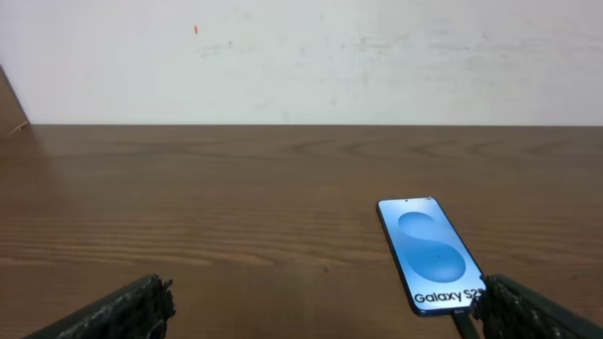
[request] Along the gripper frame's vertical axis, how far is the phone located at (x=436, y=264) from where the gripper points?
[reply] Down 138 millimetres.
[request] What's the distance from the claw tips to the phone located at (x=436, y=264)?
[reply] About 247 millimetres.
